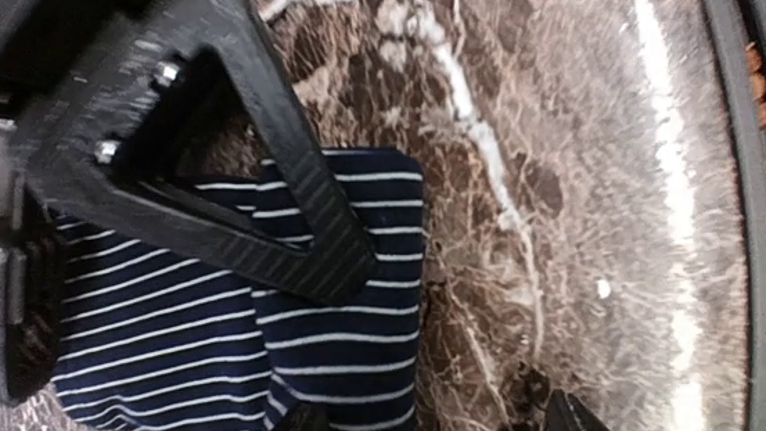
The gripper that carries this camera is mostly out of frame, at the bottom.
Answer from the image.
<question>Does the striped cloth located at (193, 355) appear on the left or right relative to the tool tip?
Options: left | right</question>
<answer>left</answer>
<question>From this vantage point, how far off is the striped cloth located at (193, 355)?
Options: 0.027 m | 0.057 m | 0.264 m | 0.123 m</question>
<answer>0.123 m</answer>
